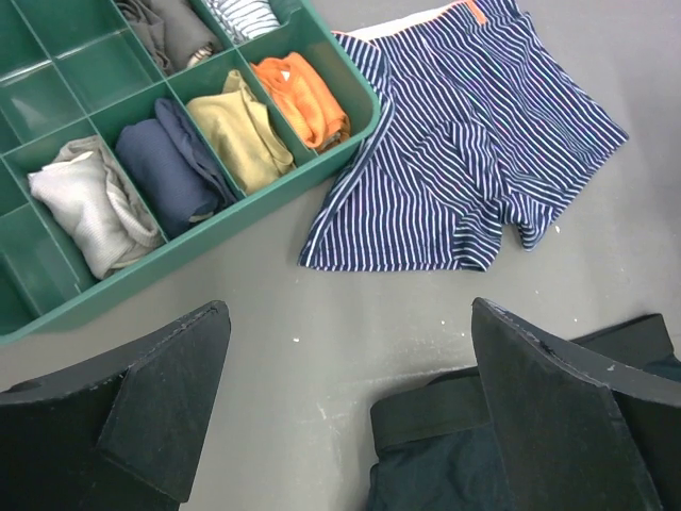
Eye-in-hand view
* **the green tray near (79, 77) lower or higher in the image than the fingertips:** Higher.
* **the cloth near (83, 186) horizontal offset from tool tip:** 0.185 m to the left.
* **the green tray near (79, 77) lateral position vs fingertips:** 0.233 m to the left.
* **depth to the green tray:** 0.353 m.
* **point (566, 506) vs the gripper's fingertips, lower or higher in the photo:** Lower.
